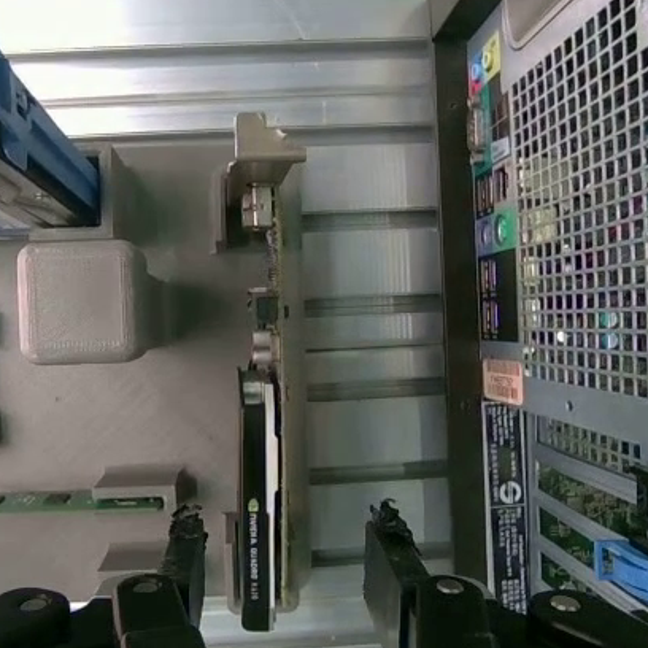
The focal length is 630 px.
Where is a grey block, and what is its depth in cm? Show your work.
Position in the image: (81, 297)
Opposite edges: (18, 302), (138, 302)
Apparent size = 138 - 18 = 120 px
Actual size ≈ 2.8 cm
Depth = focal length · actual size / apparent size = 630 · 2.8 / 120 = 14.7 cm
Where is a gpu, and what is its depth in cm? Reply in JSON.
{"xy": [262, 489], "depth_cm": 21.4}
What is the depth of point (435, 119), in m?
0.276
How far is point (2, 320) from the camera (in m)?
0.283
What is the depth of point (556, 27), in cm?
20.1
